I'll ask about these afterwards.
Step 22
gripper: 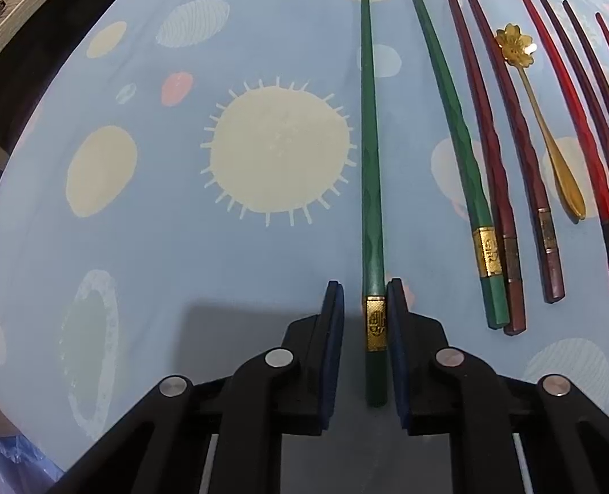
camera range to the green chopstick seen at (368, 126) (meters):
0.145
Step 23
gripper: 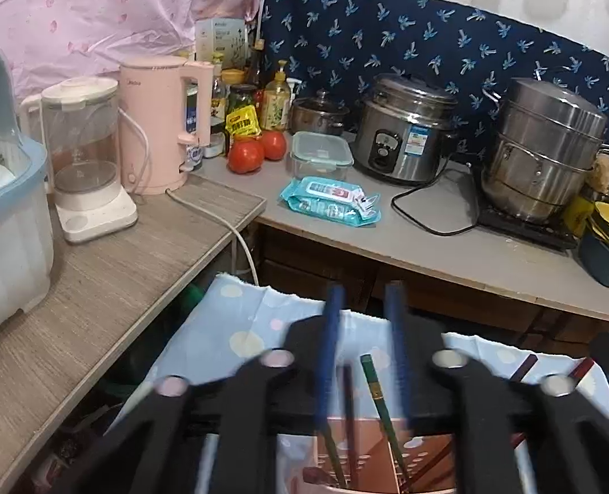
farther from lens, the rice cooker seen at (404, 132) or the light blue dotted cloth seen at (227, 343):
rice cooker
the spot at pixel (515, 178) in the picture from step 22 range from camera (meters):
0.134
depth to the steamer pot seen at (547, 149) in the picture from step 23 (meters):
0.621
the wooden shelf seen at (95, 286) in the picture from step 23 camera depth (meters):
0.424
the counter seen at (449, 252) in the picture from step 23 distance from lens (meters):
0.663
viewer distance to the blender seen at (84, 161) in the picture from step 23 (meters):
0.469
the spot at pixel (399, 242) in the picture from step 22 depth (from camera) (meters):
0.131
